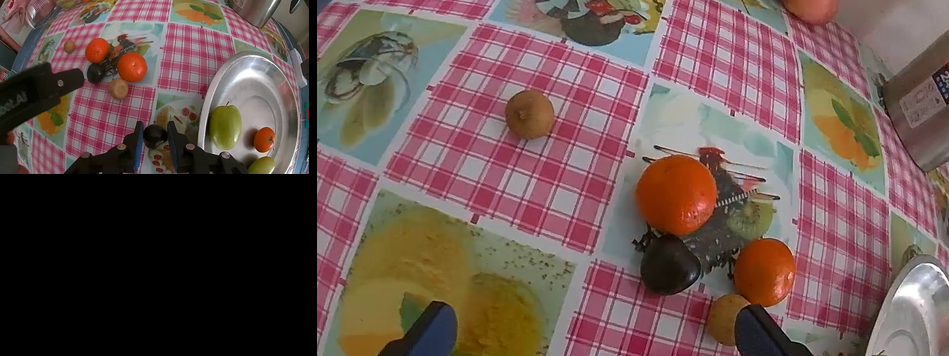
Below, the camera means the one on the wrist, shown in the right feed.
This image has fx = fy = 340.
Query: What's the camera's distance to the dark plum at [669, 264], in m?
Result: Its depth is about 0.150m.
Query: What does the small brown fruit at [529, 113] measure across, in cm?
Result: Maybe 2.6cm.
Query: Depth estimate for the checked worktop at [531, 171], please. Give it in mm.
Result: Looks like 173mm.
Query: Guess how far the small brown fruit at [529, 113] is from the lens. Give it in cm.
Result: Looks like 15.9cm.
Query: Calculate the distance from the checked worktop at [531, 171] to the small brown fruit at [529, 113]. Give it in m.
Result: About 0.031m.
